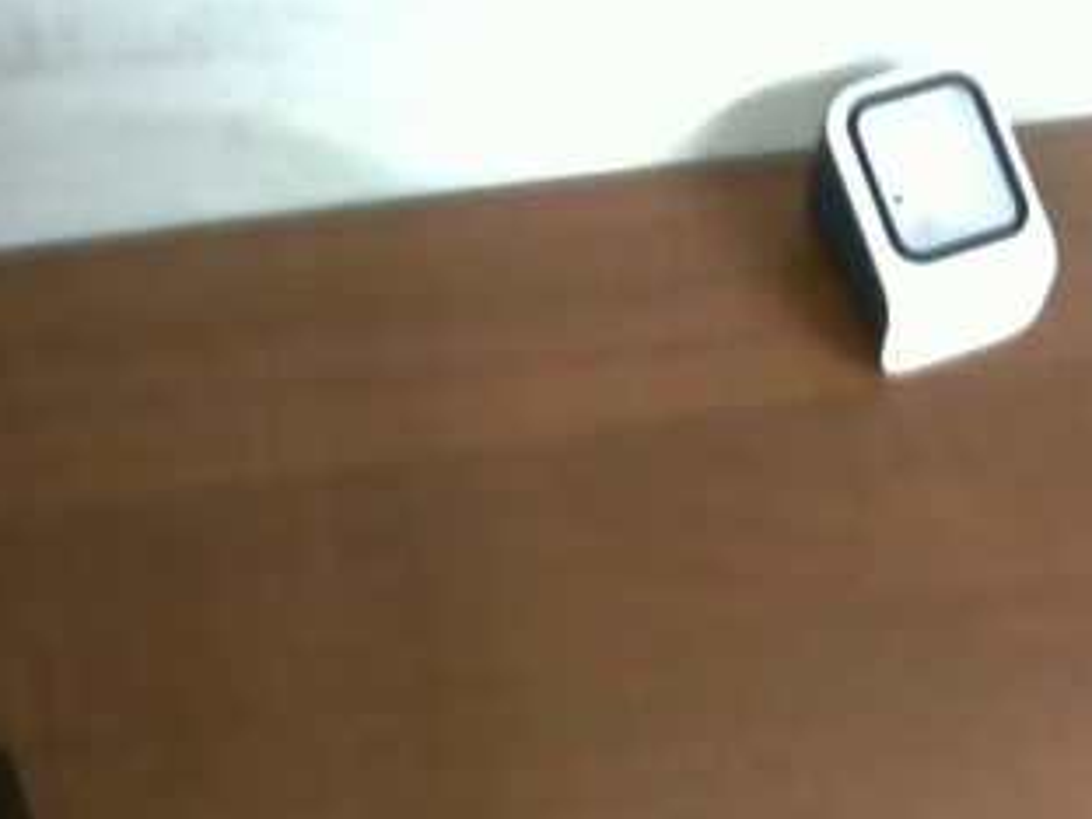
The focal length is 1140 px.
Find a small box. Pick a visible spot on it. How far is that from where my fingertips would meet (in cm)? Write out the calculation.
Where the fingertips would meet: at (588, 797), depth ≈ 9.5 cm
Small box: at (932, 229), depth ≈ 53.0 cm
Forward = object depth − fingertip depth = 53.0 − 9.5 = 43.5 cm
Right of the fingertips ≈ 15.6 cm
Down from the fingertips ≈ -11.1 cm
Total distance = √(forward² + right² + down²) = √(43.5² + 15.6² + (-11.1)²) = 47.5 cm
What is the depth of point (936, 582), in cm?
52.3
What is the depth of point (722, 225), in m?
0.614
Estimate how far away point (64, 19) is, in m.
0.481
